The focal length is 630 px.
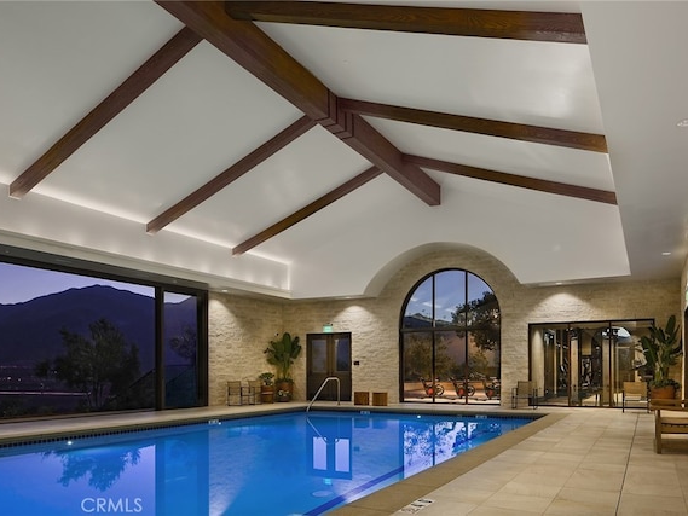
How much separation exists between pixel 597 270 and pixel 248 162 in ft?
23.5

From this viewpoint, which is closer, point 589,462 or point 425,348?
point 589,462

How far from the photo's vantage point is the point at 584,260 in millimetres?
12675

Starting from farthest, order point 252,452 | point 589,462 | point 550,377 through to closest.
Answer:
1. point 550,377
2. point 252,452
3. point 589,462

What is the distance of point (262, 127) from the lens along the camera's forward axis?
9495 mm

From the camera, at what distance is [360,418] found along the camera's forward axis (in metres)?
13.7

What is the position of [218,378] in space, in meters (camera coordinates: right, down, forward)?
(-2.98, 2.86, 14.97)

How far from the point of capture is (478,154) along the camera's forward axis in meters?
10.0

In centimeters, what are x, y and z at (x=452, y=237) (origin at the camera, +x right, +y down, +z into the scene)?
(241, -46, 1411)

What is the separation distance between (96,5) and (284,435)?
7.43 metres

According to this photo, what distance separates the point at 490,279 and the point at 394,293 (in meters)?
2.40

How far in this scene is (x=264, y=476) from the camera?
23.9ft

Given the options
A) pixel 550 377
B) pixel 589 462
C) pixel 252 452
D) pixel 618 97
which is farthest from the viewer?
pixel 550 377

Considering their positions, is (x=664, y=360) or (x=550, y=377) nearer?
(x=664, y=360)

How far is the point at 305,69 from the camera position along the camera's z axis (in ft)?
26.7

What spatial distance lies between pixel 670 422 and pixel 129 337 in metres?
10.7

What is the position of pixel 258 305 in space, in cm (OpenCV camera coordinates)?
(-223, 122, 1642)

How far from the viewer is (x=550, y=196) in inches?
465

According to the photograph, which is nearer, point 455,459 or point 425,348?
point 455,459

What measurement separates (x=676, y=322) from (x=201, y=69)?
10763 millimetres

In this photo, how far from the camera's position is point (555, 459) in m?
6.51

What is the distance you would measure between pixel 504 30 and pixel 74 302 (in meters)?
10.6

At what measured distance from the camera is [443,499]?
466 cm
